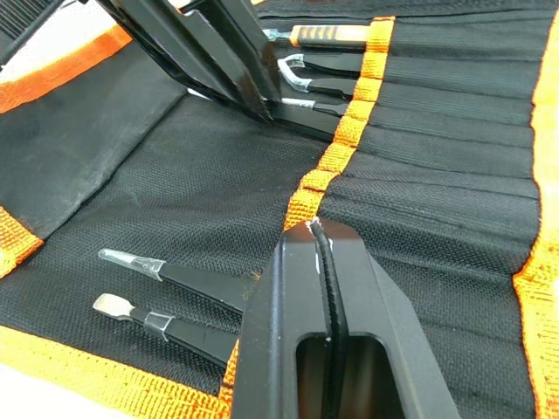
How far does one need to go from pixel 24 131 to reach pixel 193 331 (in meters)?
0.15

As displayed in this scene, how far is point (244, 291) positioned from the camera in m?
0.10

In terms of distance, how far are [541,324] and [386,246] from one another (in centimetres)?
3.9

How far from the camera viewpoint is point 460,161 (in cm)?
11.2

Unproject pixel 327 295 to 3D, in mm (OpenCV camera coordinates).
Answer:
(9, 16, 63)

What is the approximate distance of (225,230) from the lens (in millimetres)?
110

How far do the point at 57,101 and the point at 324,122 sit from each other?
14.8 cm

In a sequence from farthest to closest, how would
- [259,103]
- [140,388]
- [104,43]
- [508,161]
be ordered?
[104,43], [259,103], [508,161], [140,388]

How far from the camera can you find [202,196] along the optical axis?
12.7cm

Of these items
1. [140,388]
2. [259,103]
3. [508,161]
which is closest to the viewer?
[140,388]

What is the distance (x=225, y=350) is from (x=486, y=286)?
0.07m

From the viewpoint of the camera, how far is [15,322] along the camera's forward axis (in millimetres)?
105

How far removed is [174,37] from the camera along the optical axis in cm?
11.9

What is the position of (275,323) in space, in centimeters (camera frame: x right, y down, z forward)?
(-0.1, 2.0, 5.9)

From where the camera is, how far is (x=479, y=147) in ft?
0.37

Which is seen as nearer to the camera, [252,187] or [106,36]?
[252,187]

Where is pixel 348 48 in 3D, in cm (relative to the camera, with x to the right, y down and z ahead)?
(3.1, -7.2, 15.3)

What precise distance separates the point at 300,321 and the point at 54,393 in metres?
0.07

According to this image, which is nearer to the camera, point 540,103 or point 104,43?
point 540,103

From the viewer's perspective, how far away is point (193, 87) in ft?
0.49

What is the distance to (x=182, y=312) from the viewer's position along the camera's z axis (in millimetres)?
99

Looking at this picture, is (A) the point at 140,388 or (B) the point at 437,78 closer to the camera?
(A) the point at 140,388
